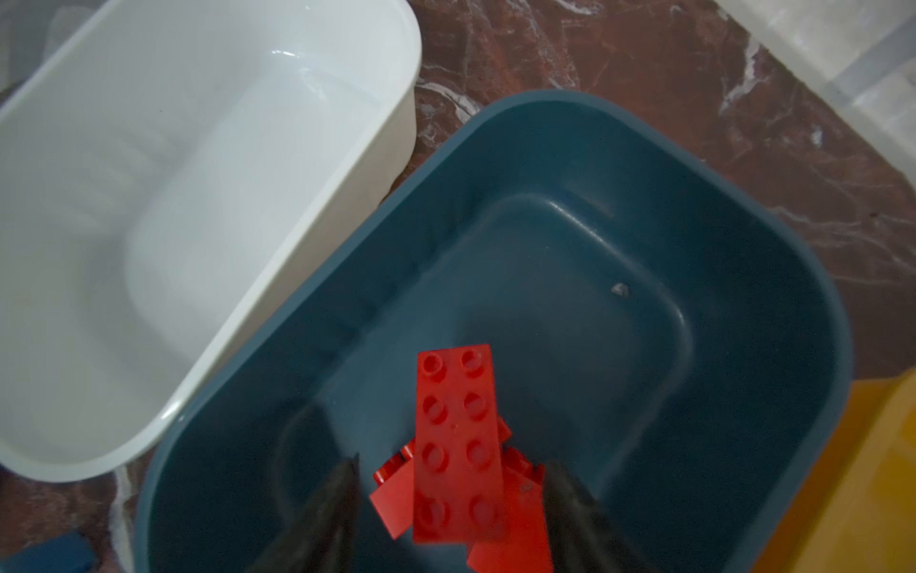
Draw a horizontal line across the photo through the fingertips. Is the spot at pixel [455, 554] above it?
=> No
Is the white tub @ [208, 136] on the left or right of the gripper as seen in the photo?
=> Left
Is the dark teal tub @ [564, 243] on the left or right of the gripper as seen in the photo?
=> Right
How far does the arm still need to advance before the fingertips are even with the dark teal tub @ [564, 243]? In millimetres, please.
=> ~116 millimetres
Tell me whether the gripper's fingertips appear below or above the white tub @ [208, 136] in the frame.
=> Below
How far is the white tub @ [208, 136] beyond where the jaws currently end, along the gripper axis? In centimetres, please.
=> ~17.9 centimetres
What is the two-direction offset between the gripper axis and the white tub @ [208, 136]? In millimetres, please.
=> Left by 158 millimetres and up by 76 millimetres
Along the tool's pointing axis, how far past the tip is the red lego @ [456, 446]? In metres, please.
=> ~0.014 metres
